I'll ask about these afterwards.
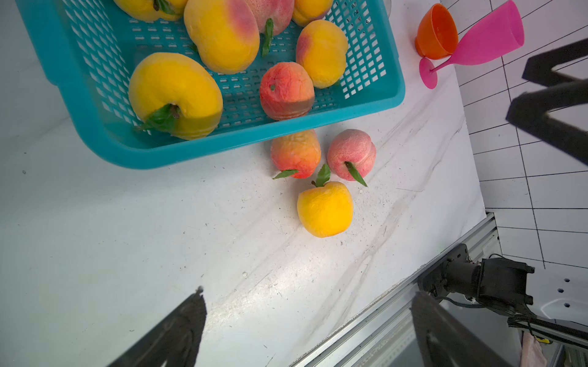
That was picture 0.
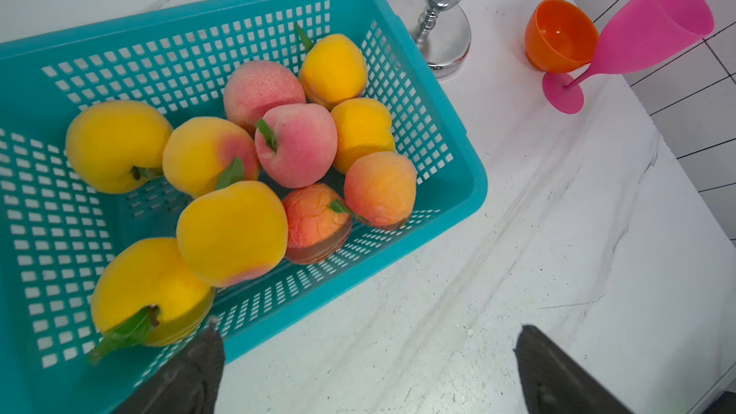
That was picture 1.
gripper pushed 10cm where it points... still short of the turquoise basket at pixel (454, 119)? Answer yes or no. Yes.
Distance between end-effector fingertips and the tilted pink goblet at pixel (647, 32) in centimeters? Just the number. 44.1
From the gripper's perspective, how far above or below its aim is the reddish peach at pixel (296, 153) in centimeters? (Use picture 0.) 0.6 up
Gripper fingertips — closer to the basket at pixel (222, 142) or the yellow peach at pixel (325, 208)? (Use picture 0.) basket
